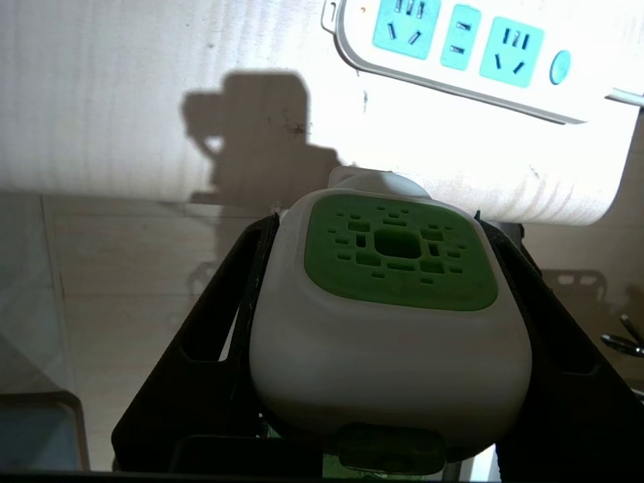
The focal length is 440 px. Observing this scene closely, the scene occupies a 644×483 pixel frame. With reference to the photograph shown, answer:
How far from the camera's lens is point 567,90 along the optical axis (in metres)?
0.256

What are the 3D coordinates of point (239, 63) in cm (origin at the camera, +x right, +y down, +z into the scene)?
(-4.9, -10.7, 26.3)

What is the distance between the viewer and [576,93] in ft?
0.843

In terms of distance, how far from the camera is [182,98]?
266 millimetres

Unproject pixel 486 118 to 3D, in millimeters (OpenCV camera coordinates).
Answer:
(109, -81, 284)

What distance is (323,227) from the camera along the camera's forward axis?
3.46 inches

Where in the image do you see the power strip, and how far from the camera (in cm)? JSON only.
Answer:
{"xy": [482, 57], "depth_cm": 24.6}

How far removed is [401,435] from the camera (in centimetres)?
7.0

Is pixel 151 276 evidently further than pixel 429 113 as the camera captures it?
Yes

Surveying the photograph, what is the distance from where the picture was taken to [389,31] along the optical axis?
0.778ft

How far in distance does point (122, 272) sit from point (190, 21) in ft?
3.116

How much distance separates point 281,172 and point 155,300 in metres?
0.947

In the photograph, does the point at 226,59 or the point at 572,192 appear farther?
the point at 572,192

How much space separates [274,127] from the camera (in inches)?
10.88

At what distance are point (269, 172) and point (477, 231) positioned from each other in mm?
207

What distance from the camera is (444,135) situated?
0.284 meters

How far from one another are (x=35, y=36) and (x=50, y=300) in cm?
103.3
